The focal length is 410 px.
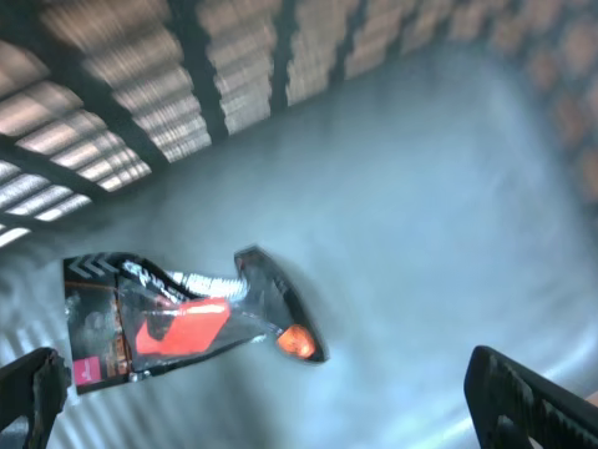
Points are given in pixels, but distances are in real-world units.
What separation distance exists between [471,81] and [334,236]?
13.2 cm

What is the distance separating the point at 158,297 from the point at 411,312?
0.508 ft

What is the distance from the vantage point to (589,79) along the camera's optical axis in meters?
0.225

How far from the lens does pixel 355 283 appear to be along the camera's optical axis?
0.840ft

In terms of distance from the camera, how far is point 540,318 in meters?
0.268

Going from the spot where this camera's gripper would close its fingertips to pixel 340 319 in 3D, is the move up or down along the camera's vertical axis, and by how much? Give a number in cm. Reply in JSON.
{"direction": "down", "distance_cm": 2.5}

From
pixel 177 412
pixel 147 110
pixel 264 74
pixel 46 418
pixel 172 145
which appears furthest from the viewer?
pixel 177 412

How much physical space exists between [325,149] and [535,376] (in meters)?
0.193

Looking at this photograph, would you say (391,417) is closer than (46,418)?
No

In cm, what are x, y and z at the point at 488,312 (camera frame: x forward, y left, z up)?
(26.6, -12.0, -5.6)

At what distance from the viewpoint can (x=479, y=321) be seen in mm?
265

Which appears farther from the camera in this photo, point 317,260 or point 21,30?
point 317,260

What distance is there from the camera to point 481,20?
241 mm

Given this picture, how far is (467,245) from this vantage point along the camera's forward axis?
26.9 cm

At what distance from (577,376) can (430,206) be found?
5.44 inches

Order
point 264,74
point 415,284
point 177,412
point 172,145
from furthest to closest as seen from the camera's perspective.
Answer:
point 415,284
point 177,412
point 172,145
point 264,74

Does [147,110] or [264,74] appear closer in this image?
[147,110]

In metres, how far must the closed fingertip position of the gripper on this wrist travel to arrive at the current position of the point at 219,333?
0.135

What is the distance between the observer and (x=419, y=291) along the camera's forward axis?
262 millimetres

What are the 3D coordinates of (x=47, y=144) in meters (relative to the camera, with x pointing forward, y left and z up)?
(0.143, 0.094, 0.030)

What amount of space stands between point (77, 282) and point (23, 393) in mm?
162

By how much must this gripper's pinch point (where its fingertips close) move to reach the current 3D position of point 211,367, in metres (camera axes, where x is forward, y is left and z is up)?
(0.147, 0.044, -0.053)

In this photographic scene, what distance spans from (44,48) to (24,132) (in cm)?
4.3

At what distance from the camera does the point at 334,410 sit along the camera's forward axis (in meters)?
0.248

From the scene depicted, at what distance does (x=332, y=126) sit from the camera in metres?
0.253

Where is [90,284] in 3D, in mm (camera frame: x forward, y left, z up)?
(221, 119, -35)

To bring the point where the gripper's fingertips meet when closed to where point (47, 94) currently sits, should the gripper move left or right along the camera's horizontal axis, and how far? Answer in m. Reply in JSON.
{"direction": "left", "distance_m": 0.068}
